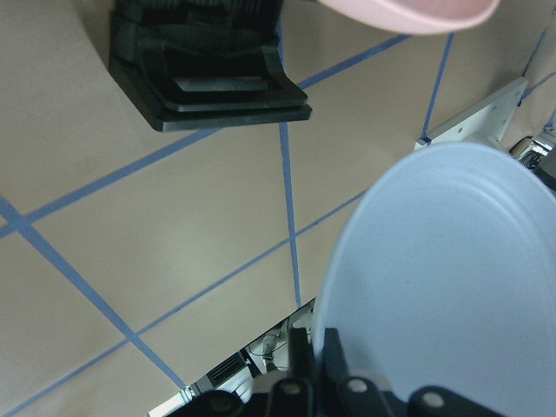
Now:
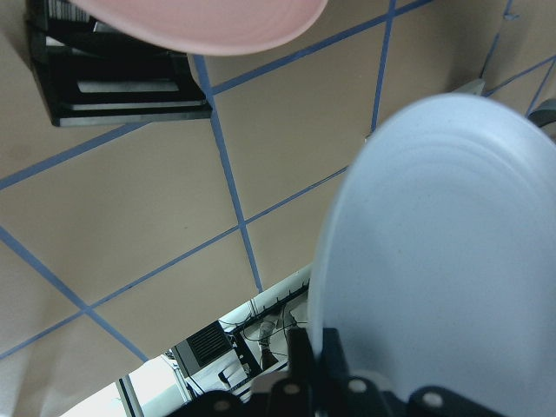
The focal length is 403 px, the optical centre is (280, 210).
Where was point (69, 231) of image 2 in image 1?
[126, 252]
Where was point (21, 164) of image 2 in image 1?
[85, 179]
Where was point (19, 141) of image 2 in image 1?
[87, 152]
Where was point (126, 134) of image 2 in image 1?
[195, 142]
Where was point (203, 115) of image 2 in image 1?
[299, 117]
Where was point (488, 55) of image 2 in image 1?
[533, 53]
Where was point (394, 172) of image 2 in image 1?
moved
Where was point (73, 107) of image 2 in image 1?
[179, 108]
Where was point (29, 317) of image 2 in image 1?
[73, 350]
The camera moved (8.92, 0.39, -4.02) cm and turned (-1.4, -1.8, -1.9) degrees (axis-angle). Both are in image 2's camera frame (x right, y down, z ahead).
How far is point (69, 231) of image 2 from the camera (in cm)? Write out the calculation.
In image 1: (126, 252)
Lens distortion: small
Without the rotation = (126, 252) rotated by (1.4, 1.8, 1.9) degrees = (140, 237)
Shift in x = 140 - 69 = 71 px
Pixels from centre = 140 - 280 = -140 px
Depth = (focal length * move right - pixels from centre * move ahead) / shift = (403 * 8.92 - (-140) * (-4.02)) / 71 = (3594.76 - 562.8) / 71 = 3031.96 / 71 = 42.7 cm
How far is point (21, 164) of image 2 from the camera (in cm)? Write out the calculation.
In image 1: (85, 179)
Lens distortion: small
Without the rotation = (85, 179) rotated by (1.4, 1.8, 1.9) degrees = (101, 163)
Shift in x = 101 - 21 = 80 px
Pixels from centre = 101 - 280 = -179 px
Depth = (focal length * move right - pixels from centre * move ahead) / shift = (403 * 8.92 - (-179) * (-4.02)) / 80 = (3594.76 - 719.58) / 80 = 2875.18 / 80 = 35.9 cm
